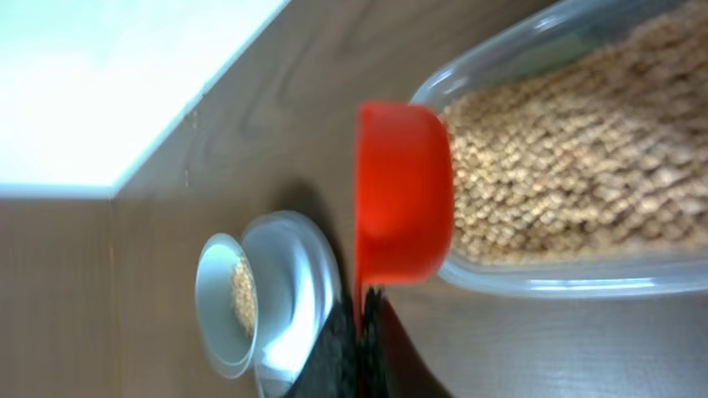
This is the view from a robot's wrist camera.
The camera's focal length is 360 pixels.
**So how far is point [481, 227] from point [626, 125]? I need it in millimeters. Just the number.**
79

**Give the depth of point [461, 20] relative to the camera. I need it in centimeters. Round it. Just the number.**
26

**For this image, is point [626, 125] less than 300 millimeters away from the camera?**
Yes.

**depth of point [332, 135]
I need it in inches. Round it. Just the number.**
14

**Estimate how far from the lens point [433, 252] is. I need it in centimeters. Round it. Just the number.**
9

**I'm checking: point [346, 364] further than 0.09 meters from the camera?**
No.

